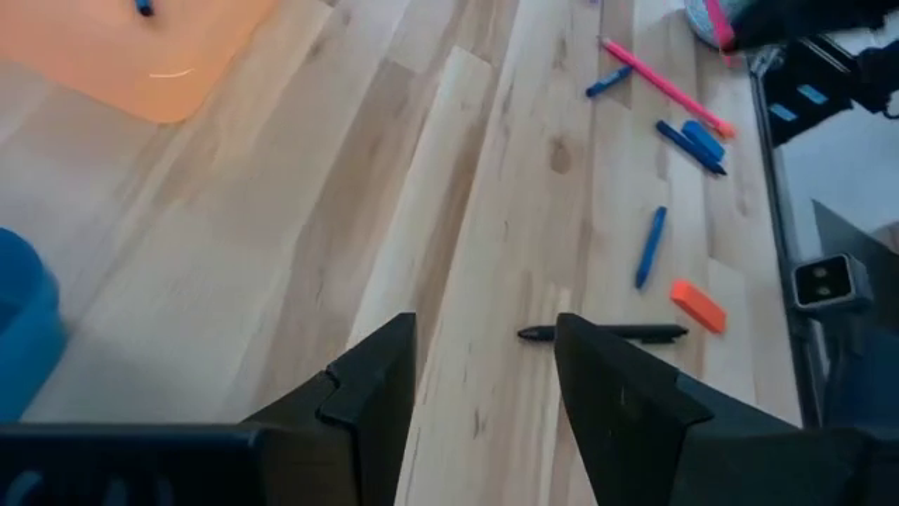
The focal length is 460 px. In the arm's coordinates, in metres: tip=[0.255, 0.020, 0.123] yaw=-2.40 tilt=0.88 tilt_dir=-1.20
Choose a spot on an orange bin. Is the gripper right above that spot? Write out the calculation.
Orange bin: pixel (145, 62)
Where the gripper would land: (360, 409)
Error right in the image ~ -0.138 m
Error up in the image ~ 0.175 m
Image right, in the arm's axes = (cos(yaw), sin(yaw)) = (cos(-2.40), sin(-2.40)) = (-0.737, -0.675)
Image up, in the arm's axes = (-sin(yaw), cos(yaw)) = (0.675, -0.737)
Move = error right * image right + error up * image up = -0.138 * (-0.737, -0.675) + 0.175 * (0.675, -0.737) = (0.220, -0.036) m
Target = tip + move = (0.255, 0.020) + (0.220, -0.036) = (0.475, -0.016) m
Distance to move = sqrt(0.220**2 + (-0.036)**2) = 0.223 m
Lined up (within 0.02 m)? 0.223 >= 0.02, so no
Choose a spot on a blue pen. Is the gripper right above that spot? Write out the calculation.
Blue pen: pixel (651, 248)
Where the gripper would land: (360, 409)
Error right in the image ~ 0.217 m
Error up in the image ~ 0.132 m
Image right, in the arm's axes = (cos(yaw), sin(yaw)) = (cos(-2.40), sin(-2.40)) = (-0.737, -0.675)
Image up, in the arm's axes = (-sin(yaw), cos(yaw)) = (0.675, -0.737)
Move = error right * image right + error up * image up = 0.217 * (-0.737, -0.675) + 0.132 * (0.675, -0.737) = (-0.071, -0.244) m
Target = tip + move = (0.255, 0.020) + (-0.071, -0.244) = (0.184, -0.224) m
Distance to move = sqrt((-0.071)**2 + (-0.244)**2) = 0.254 m
Lined up (within 0.02 m)? 0.254 >= 0.02, so no
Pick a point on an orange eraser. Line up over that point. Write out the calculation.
Orange eraser: pixel (688, 295)
Where the gripper would land: (360, 409)
Error right in the image ~ 0.248 m
Error up in the image ~ 0.097 m
Image right, in the arm's axes = (cos(yaw), sin(yaw)) = (cos(-2.40), sin(-2.40)) = (-0.737, -0.675)
Image up, in the arm's axes = (-sin(yaw), cos(yaw)) = (0.675, -0.737)
Move = error right * image right + error up * image up = 0.248 * (-0.737, -0.675) + 0.097 * (0.675, -0.737) = (-0.117, -0.239) m
Target = tip + move = (0.255, 0.020) + (-0.117, -0.239) = (0.138, -0.219) m
Distance to move = sqrt((-0.117)**2 + (-0.239)**2) = 0.266 m
Lined up before moving (within 0.02 m)? 0.266 >= 0.02, so no
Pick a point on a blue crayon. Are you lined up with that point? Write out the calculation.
Blue crayon: pixel (622, 72)
Where the gripper would land: (360, 409)
Error right in the image ~ 0.224 m
Error up in the image ~ 0.321 m
Image right, in the arm's axes = (cos(yaw), sin(yaw)) = (cos(-2.40), sin(-2.40)) = (-0.737, -0.675)
Image up, in the arm's axes = (-sin(yaw), cos(yaw)) = (0.675, -0.737)
Move = error right * image right + error up * image up = 0.224 * (-0.737, -0.675) + 0.321 * (0.675, -0.737) = (0.052, -0.388) m
Target = tip + move = (0.255, 0.020) + (0.052, -0.388) = (0.307, -0.368) m
Distance to move = sqrt(0.052**2 + (-0.388)**2) = 0.391 m
Lined up (within 0.02 m)? 0.391 >= 0.02, so no
